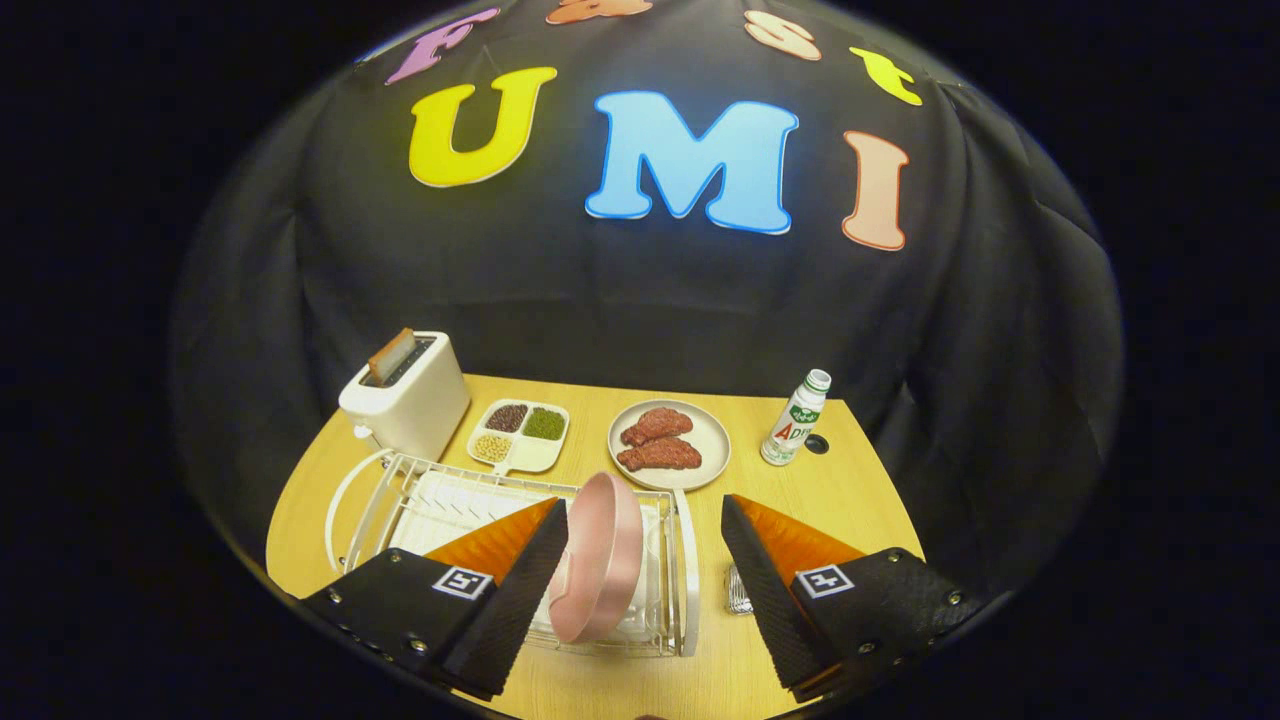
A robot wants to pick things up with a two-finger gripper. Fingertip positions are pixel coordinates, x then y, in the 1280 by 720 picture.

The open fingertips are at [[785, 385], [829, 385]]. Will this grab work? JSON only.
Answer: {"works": true}

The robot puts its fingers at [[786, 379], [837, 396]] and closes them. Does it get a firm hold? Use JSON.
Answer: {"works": true}

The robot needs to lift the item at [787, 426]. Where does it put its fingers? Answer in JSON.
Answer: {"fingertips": [[798, 377], [827, 407]]}

